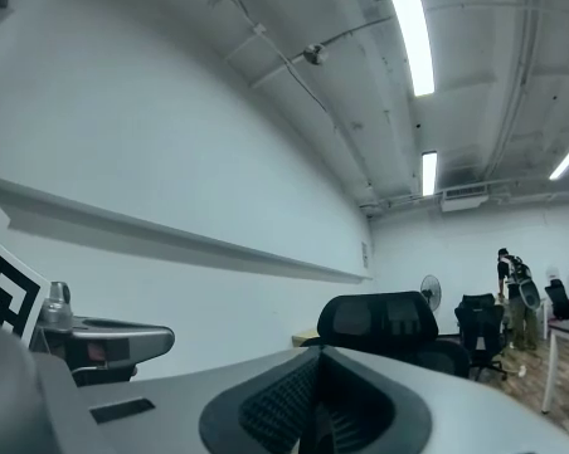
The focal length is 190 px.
* **Euclidean the spot at (183, 304)–the spot at (462, 279) (metres):** 4.37
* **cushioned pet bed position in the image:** not in this picture
* **the spot at (262, 87) depth from viewpoint (metres):** 1.83
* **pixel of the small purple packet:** no small purple packet in this image
* **headrest visible:** yes
